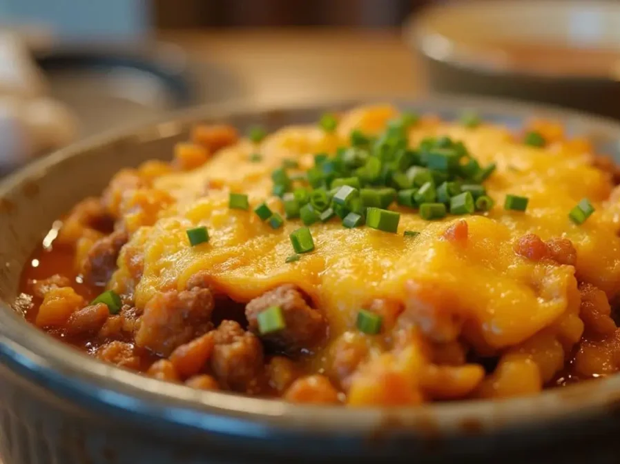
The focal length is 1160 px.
Judging from the image, the cooked meat chunk at (x=174, y=320) is about 0.020 m long.
The camera depth at the melted cheese topping is 0.256 m.
